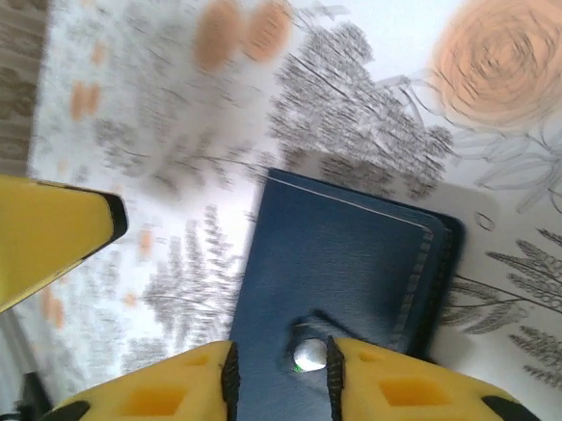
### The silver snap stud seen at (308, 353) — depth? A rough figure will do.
0.12 metres

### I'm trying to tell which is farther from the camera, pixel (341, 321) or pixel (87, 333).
Pixel (87, 333)

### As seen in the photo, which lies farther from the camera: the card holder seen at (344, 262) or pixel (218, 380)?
The card holder seen at (344, 262)

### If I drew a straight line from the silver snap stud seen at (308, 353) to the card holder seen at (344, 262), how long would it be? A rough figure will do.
0.03 metres

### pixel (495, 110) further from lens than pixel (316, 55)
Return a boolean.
False

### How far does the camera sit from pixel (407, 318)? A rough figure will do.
0.10 metres

